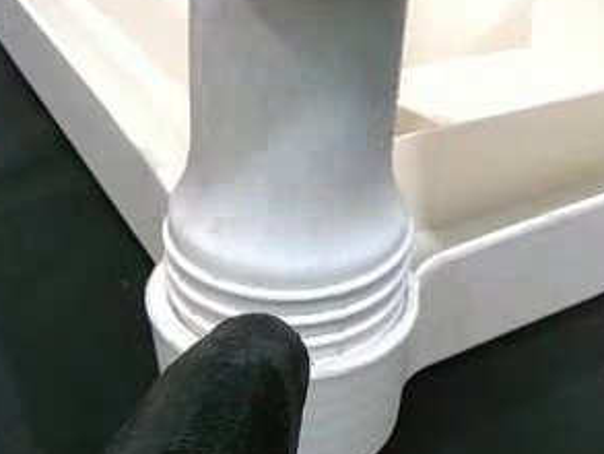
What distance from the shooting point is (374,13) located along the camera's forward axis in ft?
0.42

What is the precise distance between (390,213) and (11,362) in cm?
11.3

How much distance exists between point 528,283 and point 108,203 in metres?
0.14

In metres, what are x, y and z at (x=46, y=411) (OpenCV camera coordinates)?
(-0.059, 0.043, 0.203)

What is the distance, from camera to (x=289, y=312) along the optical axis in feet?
0.50

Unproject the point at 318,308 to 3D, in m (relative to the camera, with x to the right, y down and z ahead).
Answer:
(0.003, 0.015, 0.151)

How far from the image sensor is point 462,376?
21.1 centimetres

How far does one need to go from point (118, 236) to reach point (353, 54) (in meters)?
0.15

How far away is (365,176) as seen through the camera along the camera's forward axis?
0.486 feet

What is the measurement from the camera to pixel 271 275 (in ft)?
0.49

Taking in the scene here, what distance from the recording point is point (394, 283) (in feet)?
0.52

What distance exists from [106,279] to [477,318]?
0.345 ft

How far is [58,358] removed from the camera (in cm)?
21.7

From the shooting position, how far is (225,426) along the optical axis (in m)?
0.08

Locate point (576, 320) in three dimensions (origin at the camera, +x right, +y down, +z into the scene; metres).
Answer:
(0.078, 0.027, 0.231)

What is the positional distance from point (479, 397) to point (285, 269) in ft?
0.26

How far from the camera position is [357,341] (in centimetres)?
15.7
